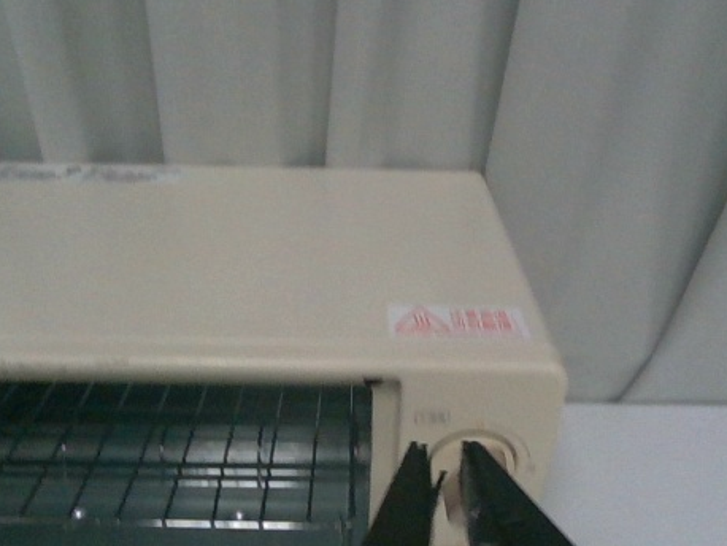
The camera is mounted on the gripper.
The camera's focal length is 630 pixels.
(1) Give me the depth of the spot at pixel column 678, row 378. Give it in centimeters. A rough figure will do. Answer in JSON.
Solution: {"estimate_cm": 50}
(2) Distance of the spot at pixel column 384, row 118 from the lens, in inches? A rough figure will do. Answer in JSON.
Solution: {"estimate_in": 15}
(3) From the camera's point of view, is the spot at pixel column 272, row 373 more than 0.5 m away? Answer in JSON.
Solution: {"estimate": false}
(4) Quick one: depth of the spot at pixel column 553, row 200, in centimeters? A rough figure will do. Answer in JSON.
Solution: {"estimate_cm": 42}
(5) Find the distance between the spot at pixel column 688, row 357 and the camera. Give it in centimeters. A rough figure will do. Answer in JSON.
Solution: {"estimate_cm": 49}
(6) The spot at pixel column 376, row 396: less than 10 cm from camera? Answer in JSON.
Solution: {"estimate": false}
